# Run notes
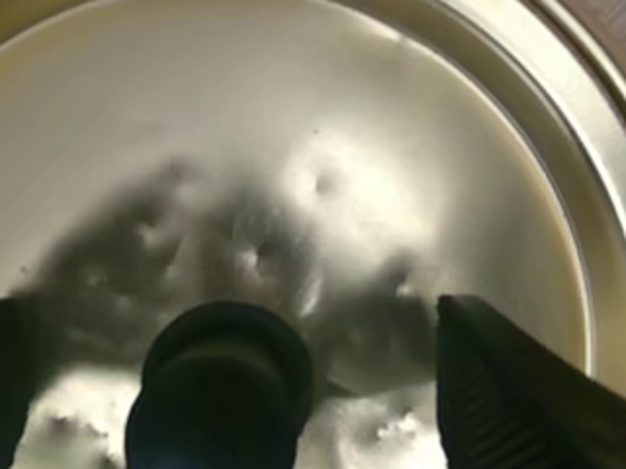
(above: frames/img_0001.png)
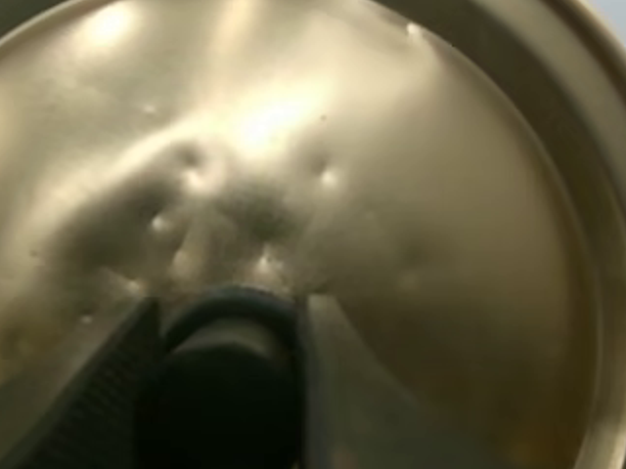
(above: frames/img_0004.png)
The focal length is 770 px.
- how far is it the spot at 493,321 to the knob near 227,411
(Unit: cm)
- 5.7 cm
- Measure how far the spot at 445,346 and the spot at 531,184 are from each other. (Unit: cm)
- 3.4 cm
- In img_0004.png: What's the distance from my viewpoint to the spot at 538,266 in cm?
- 14.4 cm
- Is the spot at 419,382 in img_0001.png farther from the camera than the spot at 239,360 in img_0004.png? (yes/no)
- yes
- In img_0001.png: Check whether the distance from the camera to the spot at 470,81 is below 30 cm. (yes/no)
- yes
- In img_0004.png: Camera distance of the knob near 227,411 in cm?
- 11.2 cm
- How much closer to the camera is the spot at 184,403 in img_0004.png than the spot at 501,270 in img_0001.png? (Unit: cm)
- 2.3 cm
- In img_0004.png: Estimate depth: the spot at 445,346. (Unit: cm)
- 14.5 cm
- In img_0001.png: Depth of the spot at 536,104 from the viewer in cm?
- 13.2 cm
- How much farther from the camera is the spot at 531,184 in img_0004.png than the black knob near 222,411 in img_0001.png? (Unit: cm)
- 3.9 cm
